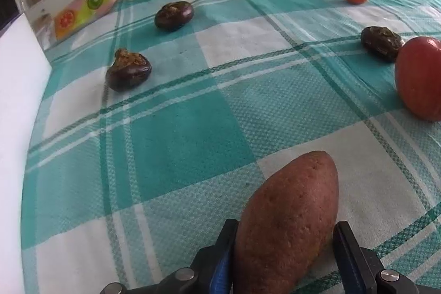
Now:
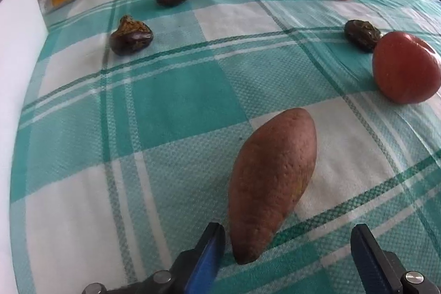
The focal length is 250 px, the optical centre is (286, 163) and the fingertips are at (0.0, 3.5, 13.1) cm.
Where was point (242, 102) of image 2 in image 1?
[248, 139]
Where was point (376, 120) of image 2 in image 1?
[404, 146]
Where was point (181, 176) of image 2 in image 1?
[183, 231]
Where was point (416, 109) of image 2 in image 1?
out of view
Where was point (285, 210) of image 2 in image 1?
[298, 278]
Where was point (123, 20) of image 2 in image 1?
[117, 54]
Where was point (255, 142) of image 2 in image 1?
[267, 195]
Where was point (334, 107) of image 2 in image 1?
[355, 135]
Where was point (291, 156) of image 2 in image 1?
[309, 217]
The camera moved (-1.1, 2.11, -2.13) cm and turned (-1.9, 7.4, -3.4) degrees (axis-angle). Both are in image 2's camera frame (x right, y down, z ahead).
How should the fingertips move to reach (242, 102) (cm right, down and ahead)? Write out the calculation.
Same point in image 1: (248, 139)
Lens distortion: small
Corrected for the turn = (248, 139) rotated by (1.9, -7.4, 3.4) degrees = (216, 127)
Disparity in x = 216 - 242 = -26 px
Pixels from centre = 216 - 286 = -70 px
Depth = (focal length * move right - pixels from centre * move ahead) / disparity = (250 * (-1.1) - (-70) * (-2.13)) / (-26) = (-275 - 149.1) / (-26) = -424.1 / (-26) = 16.3 cm
Right of the camera ~ -3.0 cm
Down from the camera ~ -4.1 cm
Offset = (right, down, depth) - fingertips = (-3.0, -4.1, 16.3) - (0.0, 3.5, 13.1) = (-3.0, -7.6, 3.2) cm
Between the fingers? no
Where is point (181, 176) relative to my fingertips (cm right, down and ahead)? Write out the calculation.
Same point in image 1: (183, 231)
Lens distortion: too large to triangulate
Estimated depth ~ 13.7 cm
Right of the camera ~ -6.2 cm
Down from the camera ~ 0.8 cm
Offset = (right, down, depth) - fingertips = (-6.2, 0.8, 13.7) - (0.0, 3.5, 13.1) = (-6.2, -2.7, 0.6) cm
Between the fingers? no
